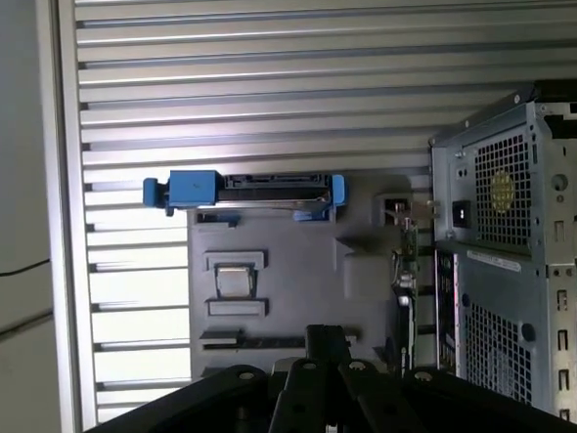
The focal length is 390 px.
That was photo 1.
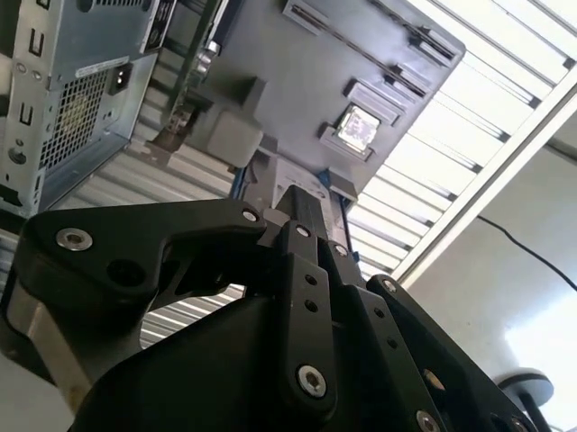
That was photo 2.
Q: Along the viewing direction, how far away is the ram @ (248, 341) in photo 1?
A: 14.4 inches
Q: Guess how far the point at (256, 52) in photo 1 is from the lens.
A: 15.0 inches
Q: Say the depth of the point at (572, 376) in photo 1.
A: 8.1 inches
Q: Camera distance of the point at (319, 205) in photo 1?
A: 9.8 inches
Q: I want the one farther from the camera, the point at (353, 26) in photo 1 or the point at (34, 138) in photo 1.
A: The point at (34, 138) in photo 1
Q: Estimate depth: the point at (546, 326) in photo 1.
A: 8.2 inches
